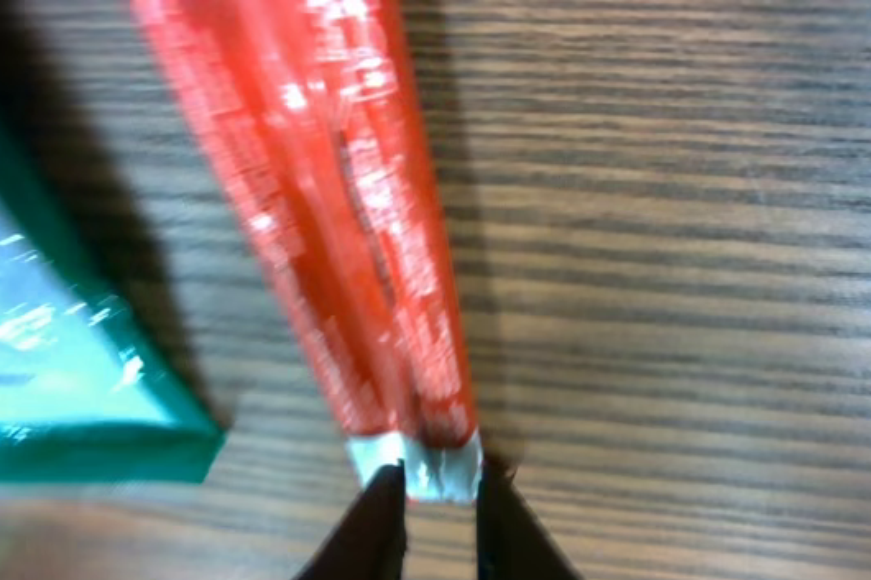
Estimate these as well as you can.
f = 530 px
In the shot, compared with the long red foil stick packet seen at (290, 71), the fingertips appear lower.
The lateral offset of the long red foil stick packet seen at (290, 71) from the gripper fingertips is 1.8 cm to the left.
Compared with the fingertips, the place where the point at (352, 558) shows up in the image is lower.
